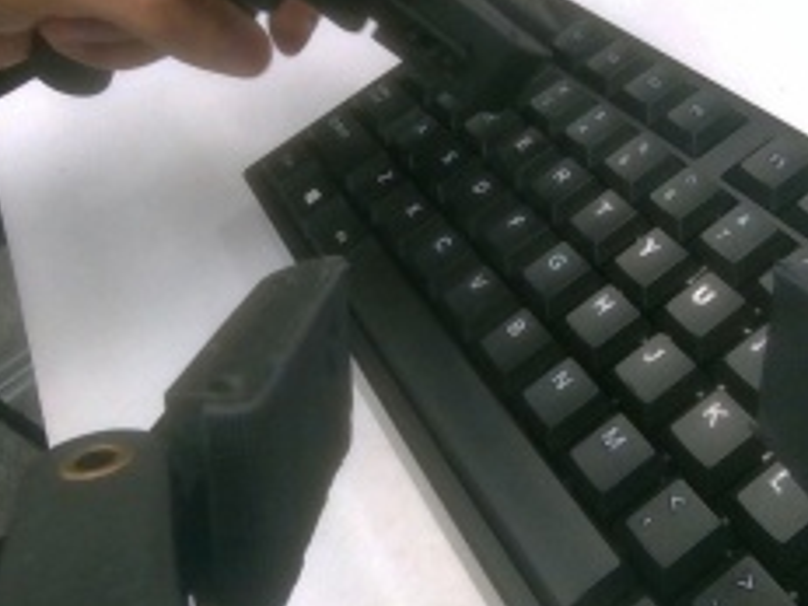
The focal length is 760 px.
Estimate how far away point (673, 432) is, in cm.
15.6
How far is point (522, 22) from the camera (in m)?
0.202
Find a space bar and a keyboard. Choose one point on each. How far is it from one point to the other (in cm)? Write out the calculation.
Space bar: pixel (547, 534), depth ≈ 15.3 cm
Keyboard: pixel (564, 229), depth ≈ 20.2 cm
Gap in the image plane ≈ 6.4 cm
Depth gap = 20.2 − 15.3 = 4.9 cm
Total distance = √(gap in the image plane² + depth gap²) = √(6.4² + 4.9²) = 8.1 cm
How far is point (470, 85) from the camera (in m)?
0.198
